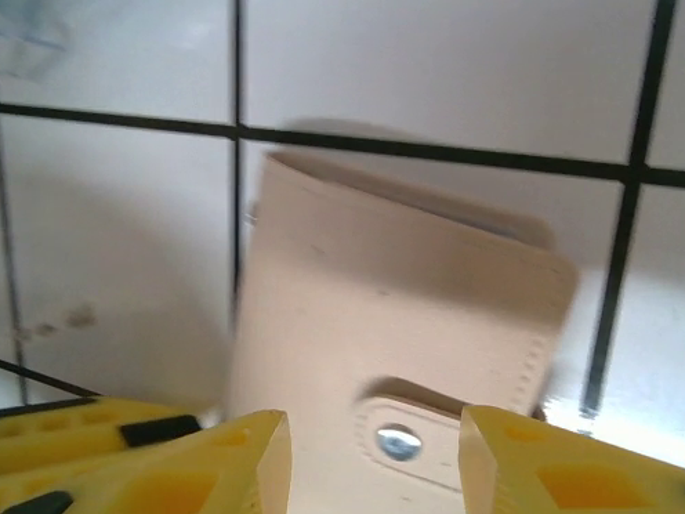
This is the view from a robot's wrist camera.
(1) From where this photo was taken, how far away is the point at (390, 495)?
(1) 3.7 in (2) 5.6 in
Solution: 2
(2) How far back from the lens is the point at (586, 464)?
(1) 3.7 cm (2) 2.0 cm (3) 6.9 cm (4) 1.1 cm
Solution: 3
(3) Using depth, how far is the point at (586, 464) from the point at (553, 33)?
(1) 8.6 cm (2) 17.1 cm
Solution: 1
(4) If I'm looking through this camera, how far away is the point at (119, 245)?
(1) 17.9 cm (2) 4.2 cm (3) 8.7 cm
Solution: 1
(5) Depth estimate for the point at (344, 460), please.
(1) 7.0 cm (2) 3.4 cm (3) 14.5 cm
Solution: 3
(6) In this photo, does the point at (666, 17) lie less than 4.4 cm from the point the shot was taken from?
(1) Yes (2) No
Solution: 2
